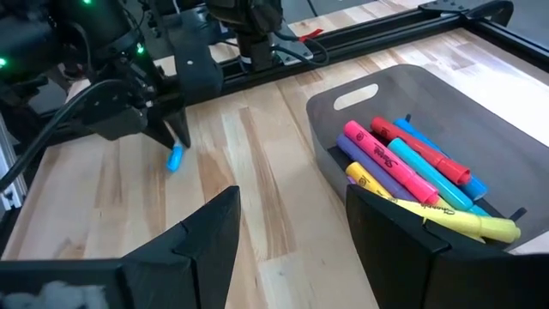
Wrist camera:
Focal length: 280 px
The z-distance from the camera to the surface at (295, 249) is 10.6 inches.
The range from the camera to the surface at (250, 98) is 17.1 inches.
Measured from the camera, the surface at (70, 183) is 14.5 inches away.
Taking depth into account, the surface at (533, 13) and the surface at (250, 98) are 19.4 inches apart.
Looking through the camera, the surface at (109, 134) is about 10.4 inches away.
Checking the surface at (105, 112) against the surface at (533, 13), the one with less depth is the surface at (105, 112).
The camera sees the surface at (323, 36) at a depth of 19.3 inches.
